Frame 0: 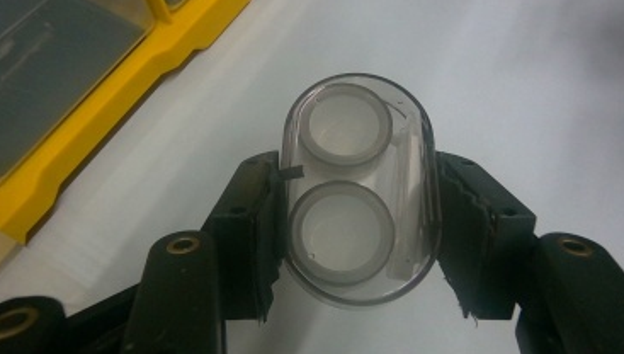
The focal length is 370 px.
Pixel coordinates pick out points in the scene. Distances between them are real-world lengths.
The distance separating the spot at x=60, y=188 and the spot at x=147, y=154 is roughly 44 millimetres.
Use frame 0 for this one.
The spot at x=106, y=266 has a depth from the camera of 171 millimetres.
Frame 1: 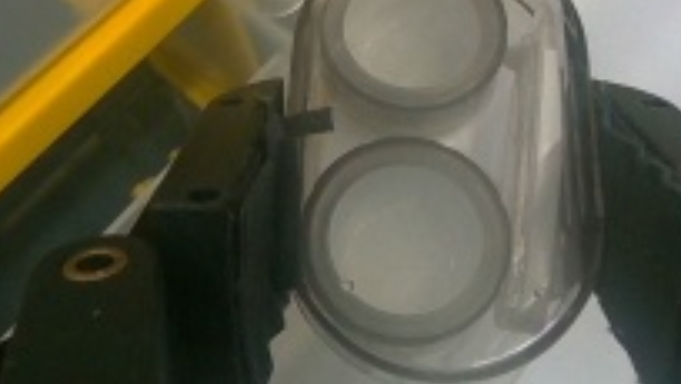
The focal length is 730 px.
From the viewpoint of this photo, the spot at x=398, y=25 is 86 millimetres away.
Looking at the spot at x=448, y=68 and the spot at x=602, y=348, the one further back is the spot at x=602, y=348.
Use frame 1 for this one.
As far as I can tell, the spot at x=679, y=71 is 261 millimetres from the camera.
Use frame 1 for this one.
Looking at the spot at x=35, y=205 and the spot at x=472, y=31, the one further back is the spot at x=35, y=205.
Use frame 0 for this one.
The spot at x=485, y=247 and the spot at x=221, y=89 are 177 millimetres apart.
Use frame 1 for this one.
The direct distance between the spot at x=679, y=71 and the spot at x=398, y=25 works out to 213 millimetres.
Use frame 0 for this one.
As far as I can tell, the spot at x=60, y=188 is 186 millimetres from the camera.
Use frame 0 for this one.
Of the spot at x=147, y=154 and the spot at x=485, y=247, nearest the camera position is the spot at x=485, y=247.
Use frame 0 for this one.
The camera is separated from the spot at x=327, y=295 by 85 millimetres.
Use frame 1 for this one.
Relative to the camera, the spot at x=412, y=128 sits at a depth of 85 millimetres.
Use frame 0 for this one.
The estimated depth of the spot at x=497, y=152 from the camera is 196 millimetres.
